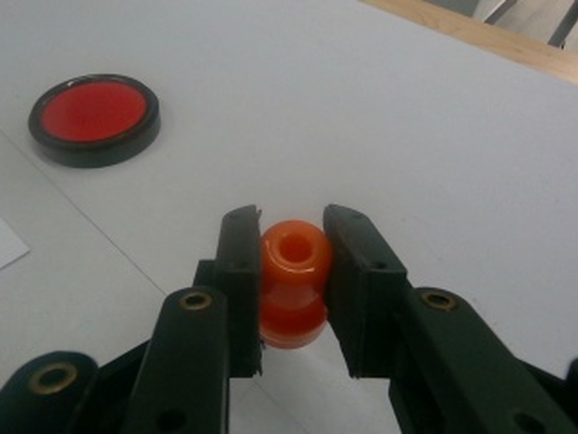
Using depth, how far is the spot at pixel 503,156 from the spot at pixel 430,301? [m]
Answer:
Close to 0.195m.
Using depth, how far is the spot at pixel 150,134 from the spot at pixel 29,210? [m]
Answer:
Close to 0.071m.
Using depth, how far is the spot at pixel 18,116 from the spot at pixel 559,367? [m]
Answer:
Close to 0.292m.
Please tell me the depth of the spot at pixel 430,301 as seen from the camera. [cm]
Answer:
Looks like 7.3cm.
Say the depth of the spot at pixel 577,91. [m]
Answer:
Maybe 0.288m.
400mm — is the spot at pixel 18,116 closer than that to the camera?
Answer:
Yep
